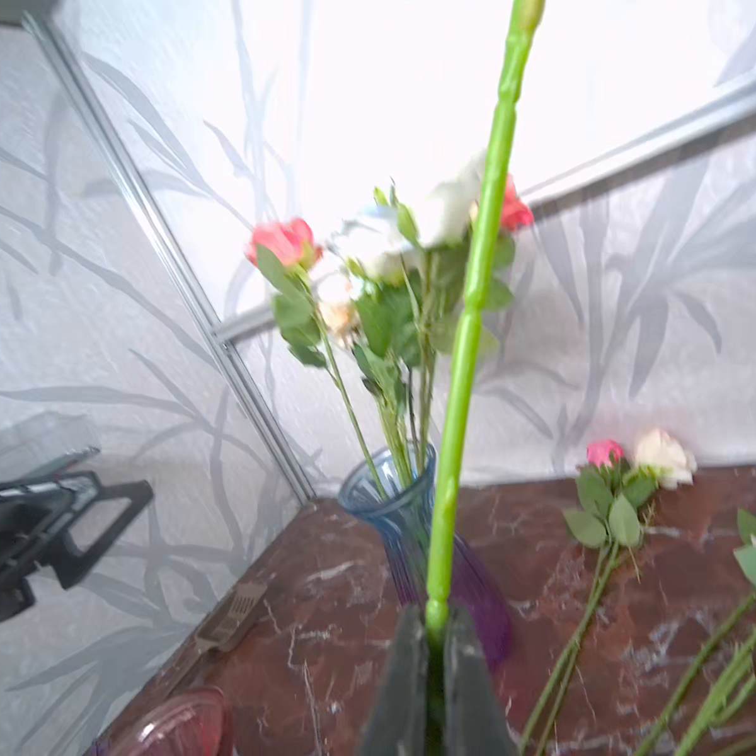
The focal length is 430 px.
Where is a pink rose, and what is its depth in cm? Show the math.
Location: (287, 240)
Opposite edges: (250, 241), (313, 243)
Span in pixels = √((313 - 250)² + (243 - 241)²) = 63 px
True span ≈ 6.6 cm
Distance = focal length × true span / span in pixels = 430 × 6.6 / 63 = 45.0 cm
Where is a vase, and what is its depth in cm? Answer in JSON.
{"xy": [400, 513], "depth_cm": 37.7}
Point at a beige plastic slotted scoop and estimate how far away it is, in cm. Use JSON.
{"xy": [228, 623], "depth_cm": 67.1}
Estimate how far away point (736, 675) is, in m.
0.340
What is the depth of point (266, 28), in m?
0.592
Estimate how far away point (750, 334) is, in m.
0.513
